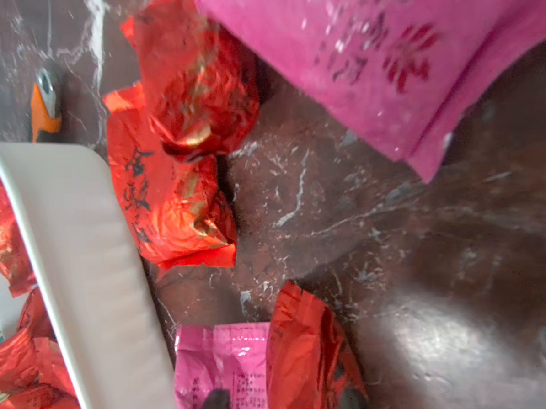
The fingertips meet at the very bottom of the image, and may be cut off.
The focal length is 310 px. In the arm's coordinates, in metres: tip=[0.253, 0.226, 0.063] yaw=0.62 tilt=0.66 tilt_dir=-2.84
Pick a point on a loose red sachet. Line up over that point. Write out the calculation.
Loose red sachet: pixel (303, 377)
Where the gripper would land: (321, 364)
Offset right in the image: about -0.005 m
Offset up in the image: about -0.005 m
Image right, in the arm's axes = (cos(yaw), sin(yaw)) = (cos(0.62), sin(0.62)) = (0.814, 0.581)
Image up, in the arm's axes = (-sin(yaw), cos(yaw)) = (-0.581, 0.814)
Move = offset right * image right + offset up * image up = -0.005 * (0.814, 0.581) + (-0.005) * (-0.581, 0.814) = (-0.001, -0.007) m
Goal = tip + move = (0.253, 0.226) + (-0.001, -0.007) = (0.252, 0.219) m
Distance to move = sqrt((-0.001)^2 + (-0.007)^2) = 0.007 m
Lined up already (within 0.02 m)? 0.007 < 0.02, so yes
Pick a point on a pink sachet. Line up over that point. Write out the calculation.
Pink sachet: pixel (231, 368)
Where the gripper would land: (321, 364)
Offset right in the image: about -0.055 m
Offset up in the image: about -0.032 m
Image right, in the arm's axes = (cos(yaw), sin(yaw)) = (cos(0.62), sin(0.62)) = (0.814, 0.581)
Image up, in the arm's axes = (-sin(yaw), cos(yaw)) = (-0.581, 0.814)
Move = offset right * image right + offset up * image up = -0.055 * (0.814, 0.581) + (-0.032) * (-0.581, 0.814) = (-0.026, -0.058) m
Goal = tip + move = (0.253, 0.226) + (-0.026, -0.058) = (0.227, 0.168) m
Distance to move = sqrt((-0.026)^2 + (-0.058)^2) = 0.064 m
Lined up already (within 0.02 m)? 0.064 >= 0.02, so no
